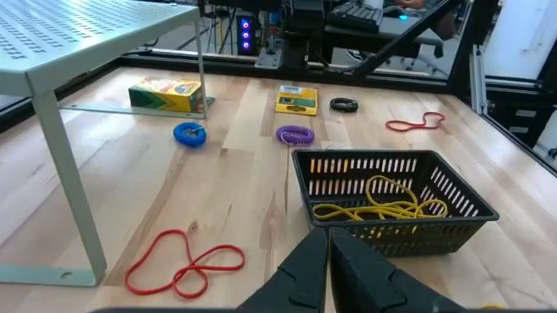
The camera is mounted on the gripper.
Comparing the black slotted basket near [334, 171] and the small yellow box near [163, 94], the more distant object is the small yellow box.
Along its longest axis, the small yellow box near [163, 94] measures 0.110 meters.
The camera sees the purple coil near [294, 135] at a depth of 0.465 meters.
